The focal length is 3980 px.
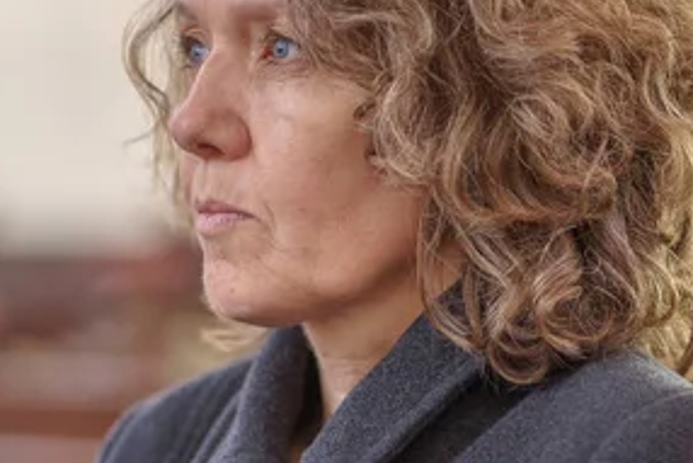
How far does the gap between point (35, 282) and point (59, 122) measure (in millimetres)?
3709

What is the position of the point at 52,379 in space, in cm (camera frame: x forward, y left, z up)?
(993, 74, -37)

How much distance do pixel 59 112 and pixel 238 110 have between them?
495 inches

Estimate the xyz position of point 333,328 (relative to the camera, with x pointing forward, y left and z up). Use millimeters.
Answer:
(2799, 9, -68)

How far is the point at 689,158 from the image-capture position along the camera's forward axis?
2.69m

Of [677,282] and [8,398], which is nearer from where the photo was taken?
[677,282]

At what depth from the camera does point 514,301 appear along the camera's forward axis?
256 cm

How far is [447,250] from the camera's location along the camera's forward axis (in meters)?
2.70

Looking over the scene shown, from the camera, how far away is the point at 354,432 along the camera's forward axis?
267 centimetres

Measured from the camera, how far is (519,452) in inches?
98.9

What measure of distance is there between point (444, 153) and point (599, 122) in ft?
0.37

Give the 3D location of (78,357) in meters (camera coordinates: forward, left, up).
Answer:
(10.45, 0.70, -0.33)

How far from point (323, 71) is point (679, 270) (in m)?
0.30

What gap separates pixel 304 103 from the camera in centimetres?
269

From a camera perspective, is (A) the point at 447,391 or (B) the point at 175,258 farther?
(B) the point at 175,258

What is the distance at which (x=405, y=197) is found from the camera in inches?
106

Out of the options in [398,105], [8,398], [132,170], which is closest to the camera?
[398,105]

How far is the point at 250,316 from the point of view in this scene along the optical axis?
2712mm

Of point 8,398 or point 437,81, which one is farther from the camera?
point 8,398

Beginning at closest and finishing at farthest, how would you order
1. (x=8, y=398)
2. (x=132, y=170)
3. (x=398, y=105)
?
(x=398, y=105) < (x=8, y=398) < (x=132, y=170)

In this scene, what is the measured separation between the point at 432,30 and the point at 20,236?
12445 mm

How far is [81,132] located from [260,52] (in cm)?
1249

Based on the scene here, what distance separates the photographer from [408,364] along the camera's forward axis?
2.69m
